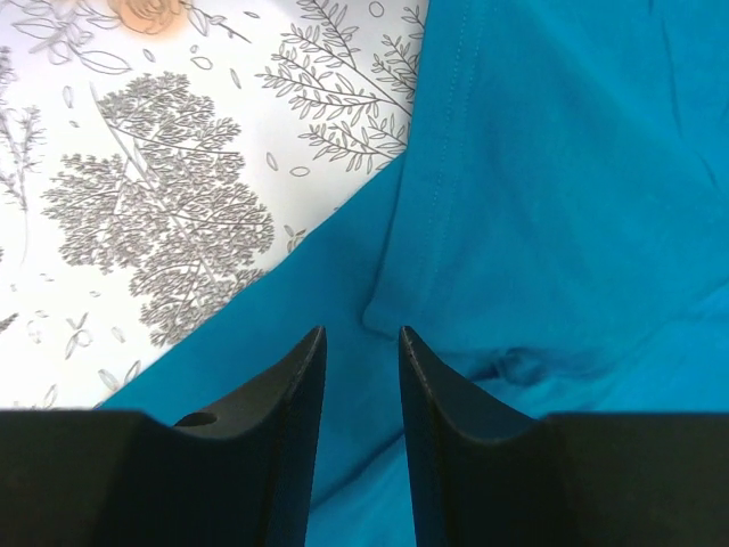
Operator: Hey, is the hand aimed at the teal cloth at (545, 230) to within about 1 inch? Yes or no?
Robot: No
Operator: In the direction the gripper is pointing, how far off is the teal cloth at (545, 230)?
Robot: Approx. 1.8 inches.
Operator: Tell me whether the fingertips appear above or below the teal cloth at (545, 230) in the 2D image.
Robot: Below.
